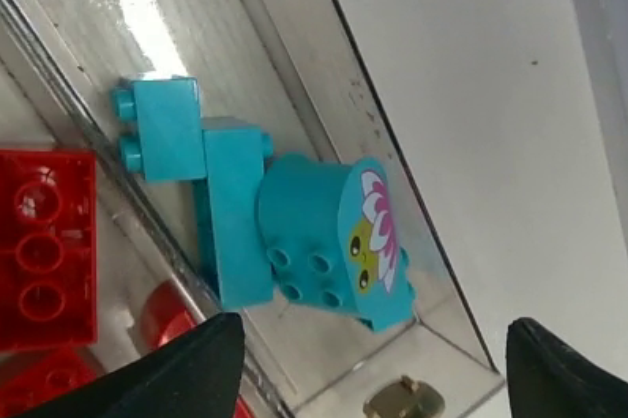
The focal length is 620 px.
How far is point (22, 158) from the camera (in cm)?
18.1
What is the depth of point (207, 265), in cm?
21.6
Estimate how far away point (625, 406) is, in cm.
9.1
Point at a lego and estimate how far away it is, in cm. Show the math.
Pixel: (37, 193)
Edge pixels: (34, 149), (40, 347)
Apparent size = sqrt((40 - 34)^2 + (347 - 149)^2) = 198 px
True size ≈ 6.4 cm
Depth = focal length * true size / apparent size = 620 * 6.4 / 198 = 20.0 cm
